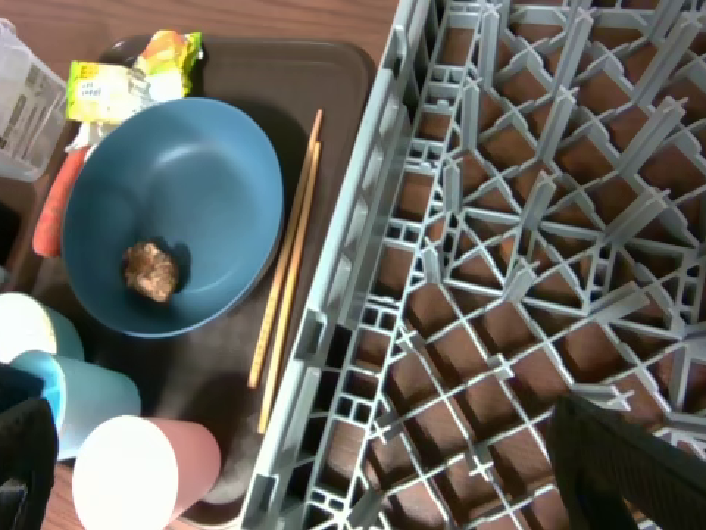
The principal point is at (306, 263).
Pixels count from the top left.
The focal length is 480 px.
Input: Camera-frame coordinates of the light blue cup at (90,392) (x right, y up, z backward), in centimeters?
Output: (-15.5, -9.4, -34.3)
